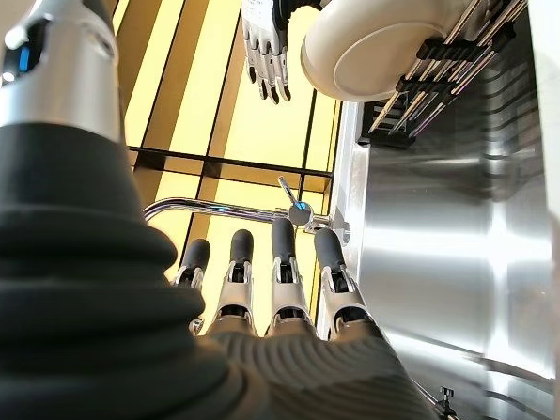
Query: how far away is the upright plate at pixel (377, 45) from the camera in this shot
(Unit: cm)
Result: 30 cm.
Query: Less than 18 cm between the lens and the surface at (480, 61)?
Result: No.
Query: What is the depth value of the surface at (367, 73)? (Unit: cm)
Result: 34 cm.
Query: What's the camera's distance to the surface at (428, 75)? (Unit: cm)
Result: 35 cm.
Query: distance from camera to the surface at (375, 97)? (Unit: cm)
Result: 40 cm.
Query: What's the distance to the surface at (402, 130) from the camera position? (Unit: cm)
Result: 47 cm.
